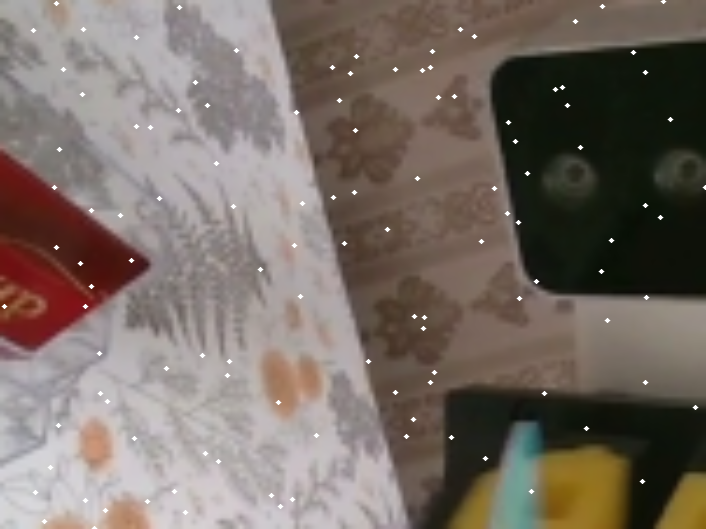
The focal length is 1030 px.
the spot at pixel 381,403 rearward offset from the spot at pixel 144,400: 319mm
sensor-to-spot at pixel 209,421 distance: 521mm
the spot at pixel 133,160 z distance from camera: 529mm
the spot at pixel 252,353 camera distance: 580mm
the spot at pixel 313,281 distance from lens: 683mm
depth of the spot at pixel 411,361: 786mm
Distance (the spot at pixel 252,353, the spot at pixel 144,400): 112mm
